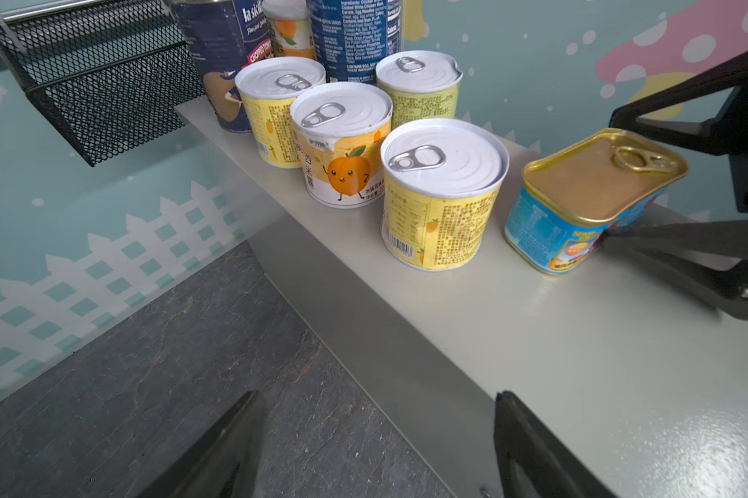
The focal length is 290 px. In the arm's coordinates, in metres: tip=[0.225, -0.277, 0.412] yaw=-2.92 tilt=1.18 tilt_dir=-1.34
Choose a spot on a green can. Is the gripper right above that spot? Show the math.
Green can: pixel (420, 77)
Where the gripper would land: (382, 488)
Error right in the image: about 0.041 m
Error up in the image: about 0.235 m
Image right, in the arm's axes = (cos(yaw), sin(yaw)) = (cos(-2.92), sin(-2.92)) = (-0.976, -0.220)
Image up, in the arm's axes = (-sin(yaw), cos(yaw)) = (0.220, -0.976)
Move = error right * image right + error up * image up = 0.041 * (-0.976, -0.220) + 0.235 * (0.220, -0.976) = (0.012, -0.238) m
Target = tip + move = (0.225, -0.277) + (0.012, -0.238) = (0.237, -0.515) m
Distance to move = sqrt(0.012^2 + (-0.238)^2) = 0.238 m
Lined up (within 0.02 m)? 0.238 >= 0.02, so no
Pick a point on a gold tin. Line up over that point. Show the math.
Gold tin: pixel (590, 186)
Where the gripper would land: (382, 488)
Error right in the image: about 0.123 m
Error up in the image: about 0.106 m
Image right, in the arm's axes = (cos(yaw), sin(yaw)) = (cos(-2.92), sin(-2.92)) = (-0.976, -0.220)
Image up, in the arm's axes = (-sin(yaw), cos(yaw)) = (0.220, -0.976)
Move = error right * image right + error up * image up = 0.123 * (-0.976, -0.220) + 0.106 * (0.220, -0.976) = (-0.097, -0.131) m
Target = tip + move = (0.225, -0.277) + (-0.097, -0.131) = (0.128, -0.408) m
Distance to move = sqrt((-0.097)^2 + (-0.131)^2) = 0.163 m
Lined up before moving (within 0.02 m)? 0.163 >= 0.02, so no
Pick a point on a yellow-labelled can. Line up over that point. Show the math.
Yellow-labelled can: pixel (270, 82)
Where the gripper would land: (382, 488)
Error right in the image: about -0.085 m
Error up in the image: about 0.229 m
Image right, in the arm's axes = (cos(yaw), sin(yaw)) = (cos(-2.92), sin(-2.92)) = (-0.976, -0.220)
Image up, in the arm's axes = (-sin(yaw), cos(yaw)) = (0.220, -0.976)
Move = error right * image right + error up * image up = -0.085 * (-0.976, -0.220) + 0.229 * (0.220, -0.976) = (0.133, -0.205) m
Target = tip + move = (0.225, -0.277) + (0.133, -0.205) = (0.358, -0.482) m
Distance to move = sqrt(0.133^2 + (-0.205)^2) = 0.244 m
Lined up before moving (within 0.02 m)? 0.244 >= 0.02, so no
